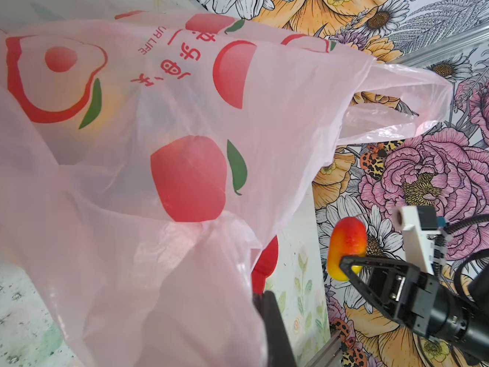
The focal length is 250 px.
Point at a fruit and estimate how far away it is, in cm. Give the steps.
Location: (347, 244)
Edges: (329, 246), (366, 252)
Apparent size = sqrt((366 - 329)^2 + (252 - 246)^2) = 37 px
Physical size ≈ 4.8 cm
Distance = focal length * physical size / apparent size = 250 * 4.8 / 37 = 32.4 cm
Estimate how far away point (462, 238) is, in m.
0.652
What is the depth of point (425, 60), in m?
0.756
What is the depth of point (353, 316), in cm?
76.2
